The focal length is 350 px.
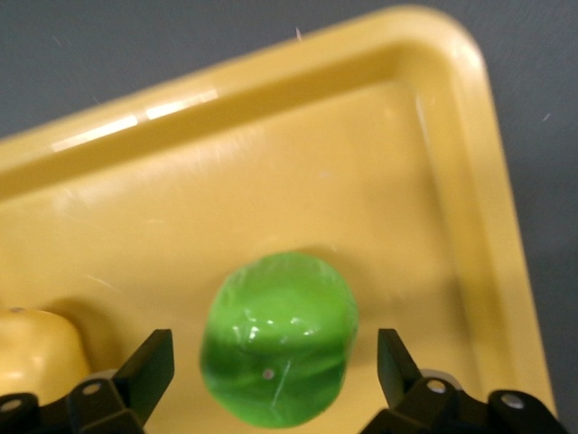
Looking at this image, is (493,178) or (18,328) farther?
(18,328)

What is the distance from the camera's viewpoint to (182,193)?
200mm

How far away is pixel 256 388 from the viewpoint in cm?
14.0

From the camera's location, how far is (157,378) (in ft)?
0.441

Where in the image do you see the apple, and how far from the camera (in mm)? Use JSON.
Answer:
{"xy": [281, 347], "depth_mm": 139}

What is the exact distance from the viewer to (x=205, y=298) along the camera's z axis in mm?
208

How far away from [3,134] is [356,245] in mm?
218

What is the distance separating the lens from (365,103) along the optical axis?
0.184 metres

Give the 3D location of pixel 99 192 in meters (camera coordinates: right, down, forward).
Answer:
(-0.112, -0.015, 0.204)

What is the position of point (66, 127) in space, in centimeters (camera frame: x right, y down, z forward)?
(-11.0, -4.4, 17.0)

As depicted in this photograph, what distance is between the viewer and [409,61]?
0.166m

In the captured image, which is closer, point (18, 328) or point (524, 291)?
point (524, 291)

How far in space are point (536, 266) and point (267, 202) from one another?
0.151 metres

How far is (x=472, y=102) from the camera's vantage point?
15.5 centimetres

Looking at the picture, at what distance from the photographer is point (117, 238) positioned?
8.15 inches

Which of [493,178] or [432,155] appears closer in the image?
[493,178]

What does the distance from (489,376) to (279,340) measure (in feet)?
0.432

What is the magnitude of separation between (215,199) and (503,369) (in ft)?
0.586
